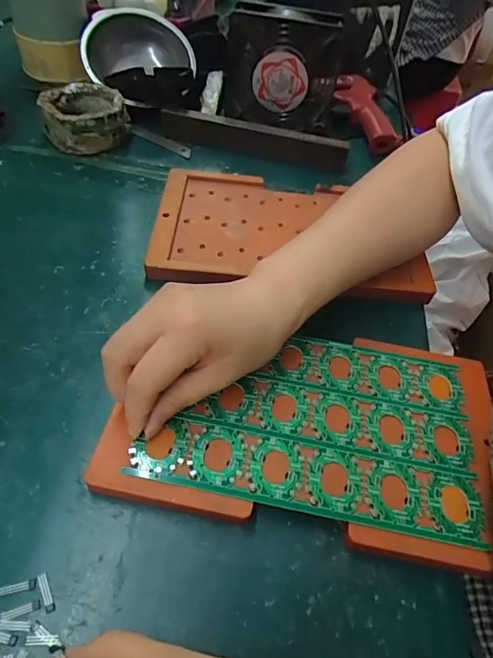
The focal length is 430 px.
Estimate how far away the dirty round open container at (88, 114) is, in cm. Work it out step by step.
Endpoints: (41, 118), (130, 119)
Real size: about 9.5 cm
Apparent size = sqrt((130 - 41)^2 + (119 - 118)^2) = 89 px
Depth = focal length * real size / apparent size = 430 * 9.5 / 89 = 45.9 cm
